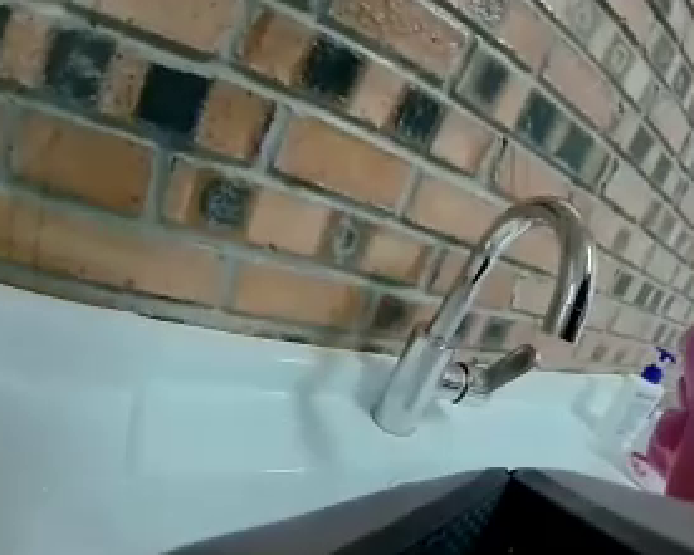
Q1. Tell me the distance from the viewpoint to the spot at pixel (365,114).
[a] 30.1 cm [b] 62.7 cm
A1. a

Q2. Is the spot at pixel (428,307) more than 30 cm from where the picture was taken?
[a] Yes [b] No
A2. a

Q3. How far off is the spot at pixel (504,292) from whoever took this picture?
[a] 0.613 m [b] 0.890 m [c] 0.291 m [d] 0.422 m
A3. d

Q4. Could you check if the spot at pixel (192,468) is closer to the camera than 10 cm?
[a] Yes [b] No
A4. b

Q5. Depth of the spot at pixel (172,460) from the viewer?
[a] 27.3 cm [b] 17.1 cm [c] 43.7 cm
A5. a

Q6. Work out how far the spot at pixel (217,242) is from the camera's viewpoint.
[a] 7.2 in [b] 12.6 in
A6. b

